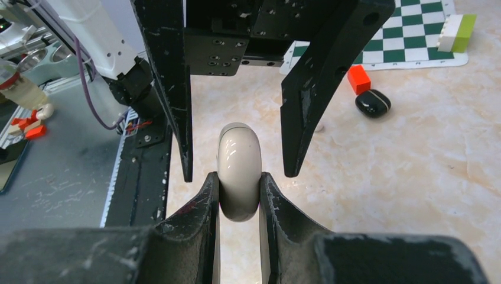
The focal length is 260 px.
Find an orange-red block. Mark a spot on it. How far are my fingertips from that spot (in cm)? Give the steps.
Where the fingertips would meet: pixel (243, 179), depth ≈ 14.9 cm
Orange-red block: pixel (37, 132), depth ≈ 68.1 cm
Forward = object depth - fingertip depth = 68.1 - 14.9 = 53.2 cm
Right of the fingertips ≈ -57.1 cm
Down from the fingertips ≈ -5.0 cm
Total distance = sqrt(forward^2 + right^2 + down^2) = sqrt(53.2^2 + (-57.1)^2 + (-5.0)^2) = 78.2 cm
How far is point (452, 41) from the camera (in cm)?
43.9
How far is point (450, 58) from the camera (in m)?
0.446
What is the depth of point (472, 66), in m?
0.426
